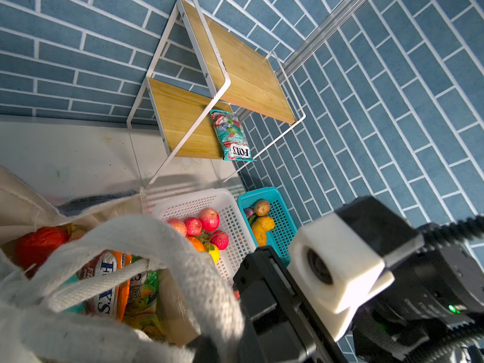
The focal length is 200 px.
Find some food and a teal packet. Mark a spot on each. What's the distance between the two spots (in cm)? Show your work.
Food: at (219, 239), depth ≈ 58.4 cm
Teal packet: at (227, 124), depth ≈ 57.5 cm
Gap in the image plane ≈ 30.5 cm
Depth gap = 58.4 − 57.5 = 0.9 cm
Total distance = √(gap in the image plane² + depth gap²) = √(30.5² + 0.9²) = 30.5 cm
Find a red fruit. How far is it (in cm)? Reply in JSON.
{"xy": [208, 215], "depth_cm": 59.0}
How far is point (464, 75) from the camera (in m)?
0.48
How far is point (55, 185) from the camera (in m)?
0.44
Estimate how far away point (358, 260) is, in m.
0.08
